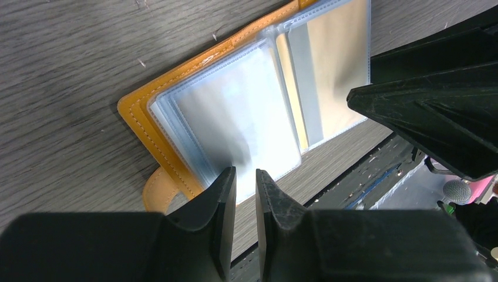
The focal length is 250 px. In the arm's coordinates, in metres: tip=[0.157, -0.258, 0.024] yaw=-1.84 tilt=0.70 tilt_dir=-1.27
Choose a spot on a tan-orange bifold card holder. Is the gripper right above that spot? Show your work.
Tan-orange bifold card holder: at (175, 178)
Going straight down, the gripper lands at: (239, 169)
Gap right in the picture: about -0.037 m
Gap up in the picture: about 0.007 m, after correcting for the viewing angle (in raw pixels, the point is below the landing spot)
Picture right, in the arm's axes = (cos(yaw), sin(yaw)) = (cos(-1.84), sin(-1.84)) = (-0.266, -0.964)
Picture up, in the arm's axes = (-sin(yaw), cos(yaw)) = (0.964, -0.266)
Move = gap right * picture right + gap up * picture up = -0.037 * (-0.266, -0.964) + 0.007 * (0.964, -0.266) = (0.017, 0.034) m
New position = tip + move = (0.157, -0.258) + (0.017, 0.034) = (0.174, -0.224) m
Length of the move = sqrt(0.017^2 + 0.034^2) = 0.038 m
Lined up (within 0.02 m)? 0.038 >= 0.02, so no
